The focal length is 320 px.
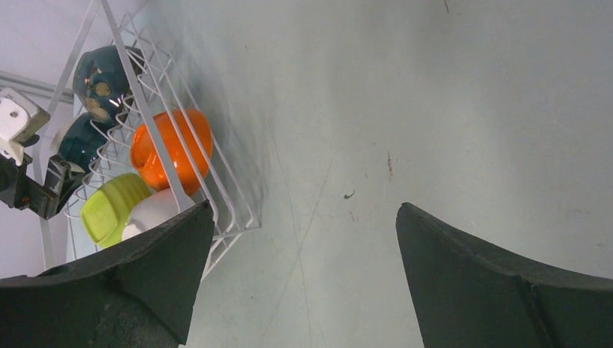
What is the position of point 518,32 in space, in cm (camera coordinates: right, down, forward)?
(14.9, -9.9, 22.4)

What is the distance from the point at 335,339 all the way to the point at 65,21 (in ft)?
2.447

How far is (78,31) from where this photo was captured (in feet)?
2.135

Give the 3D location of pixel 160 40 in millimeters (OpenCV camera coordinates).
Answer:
(-252, -229, 555)

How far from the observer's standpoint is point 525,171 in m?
0.213

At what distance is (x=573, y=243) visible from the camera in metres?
0.194

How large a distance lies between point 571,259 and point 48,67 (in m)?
0.994

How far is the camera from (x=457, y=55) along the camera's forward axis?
0.249 m

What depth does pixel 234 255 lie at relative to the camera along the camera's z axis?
38.0 cm

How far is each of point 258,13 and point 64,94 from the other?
73.3cm

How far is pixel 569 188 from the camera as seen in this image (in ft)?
0.650

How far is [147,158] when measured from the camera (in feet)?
1.233

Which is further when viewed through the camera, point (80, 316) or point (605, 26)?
point (605, 26)

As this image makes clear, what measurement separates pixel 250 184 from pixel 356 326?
18.8cm

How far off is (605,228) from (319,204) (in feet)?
0.676

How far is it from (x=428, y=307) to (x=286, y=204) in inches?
9.33

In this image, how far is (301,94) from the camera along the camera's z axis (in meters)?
0.343

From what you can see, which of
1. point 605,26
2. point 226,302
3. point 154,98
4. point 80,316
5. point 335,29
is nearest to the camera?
point 80,316

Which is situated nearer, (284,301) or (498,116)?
(498,116)

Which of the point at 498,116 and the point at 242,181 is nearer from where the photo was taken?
the point at 498,116

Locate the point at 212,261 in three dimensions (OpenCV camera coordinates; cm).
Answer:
(-11.7, 10.8, 40.1)

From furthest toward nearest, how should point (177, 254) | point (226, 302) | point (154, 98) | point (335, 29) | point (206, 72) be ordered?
point (154, 98)
point (206, 72)
point (226, 302)
point (335, 29)
point (177, 254)

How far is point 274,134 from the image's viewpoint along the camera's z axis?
1.182 feet
